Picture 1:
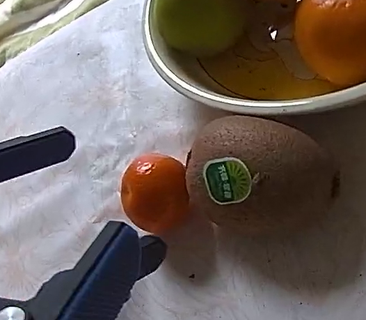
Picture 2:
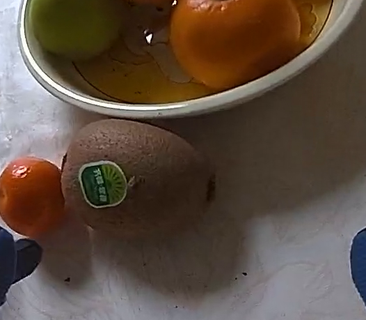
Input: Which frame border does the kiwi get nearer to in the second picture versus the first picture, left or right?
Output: left
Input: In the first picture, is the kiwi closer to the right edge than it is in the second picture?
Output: yes
